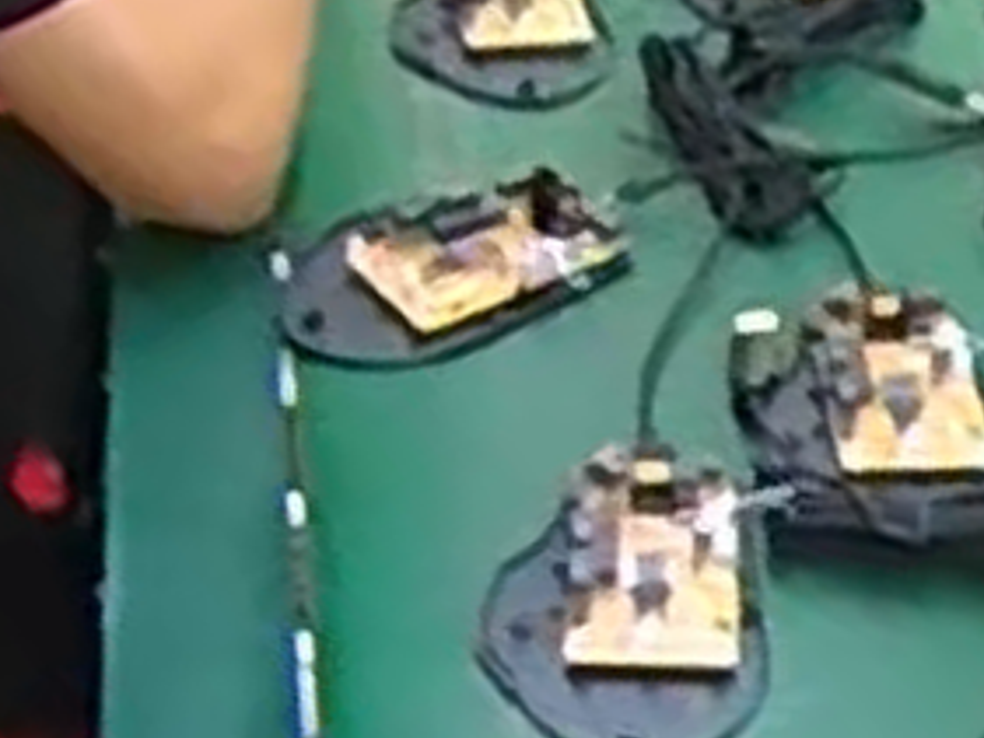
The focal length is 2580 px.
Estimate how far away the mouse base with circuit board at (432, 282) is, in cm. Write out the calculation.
Opposite edges: (278, 318), (621, 231)
Physical size ≈ 10.9 cm
Size in the image = √((621 - 278)² + (318 - 231)²) = 354 px
Distance from the camera = focal length · physical size / size in the image = 2580 · 10.9 / 354 = 79.4 cm
